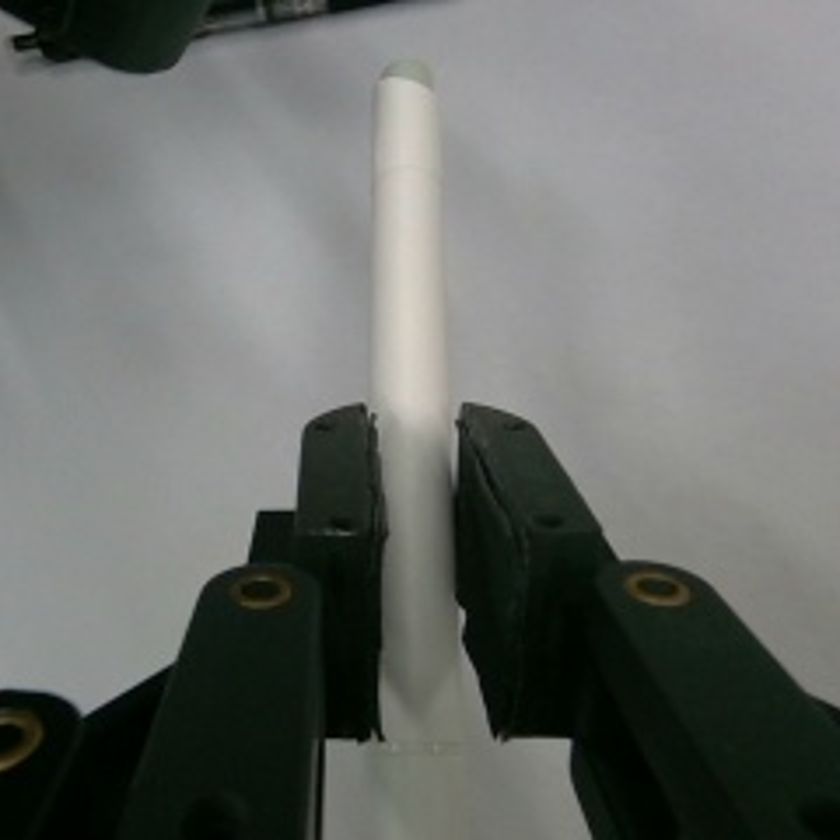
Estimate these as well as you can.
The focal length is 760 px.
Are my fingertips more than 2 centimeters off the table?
yes
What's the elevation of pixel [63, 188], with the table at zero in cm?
0.0
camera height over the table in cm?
15.0
